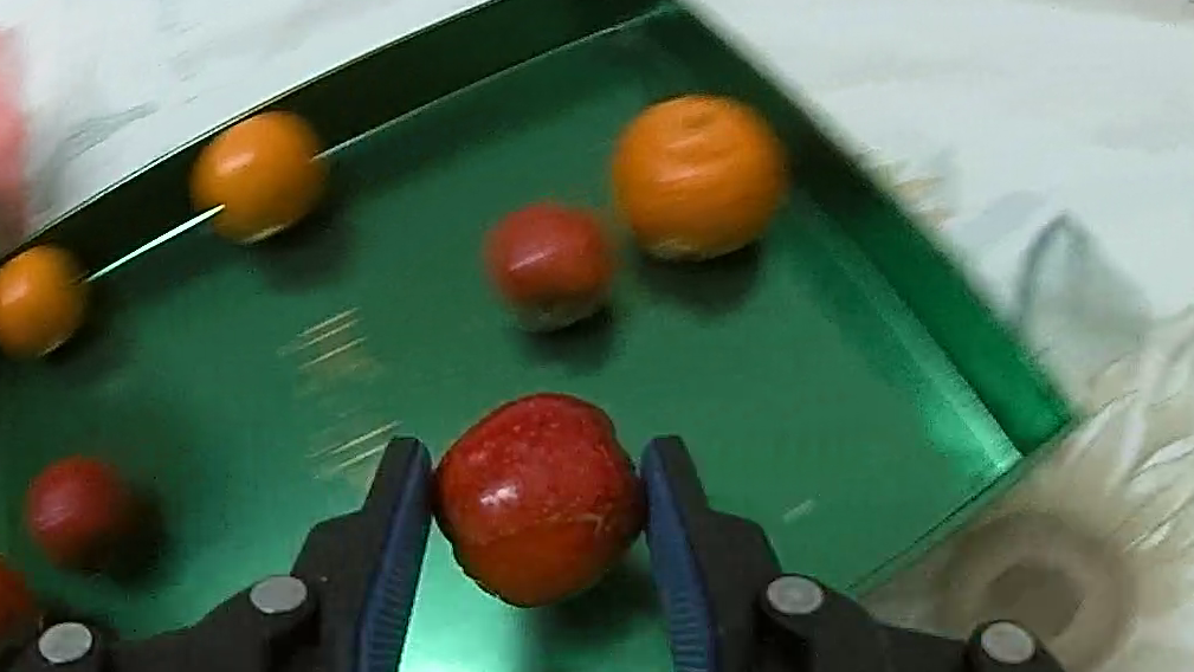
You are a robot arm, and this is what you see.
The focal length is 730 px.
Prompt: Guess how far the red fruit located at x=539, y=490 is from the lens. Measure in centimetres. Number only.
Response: 10.6

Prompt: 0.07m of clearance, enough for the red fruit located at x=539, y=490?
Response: yep

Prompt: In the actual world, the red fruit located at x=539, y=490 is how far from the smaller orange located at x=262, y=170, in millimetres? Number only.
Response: 155

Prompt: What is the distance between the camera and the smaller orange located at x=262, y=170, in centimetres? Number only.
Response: 21.7

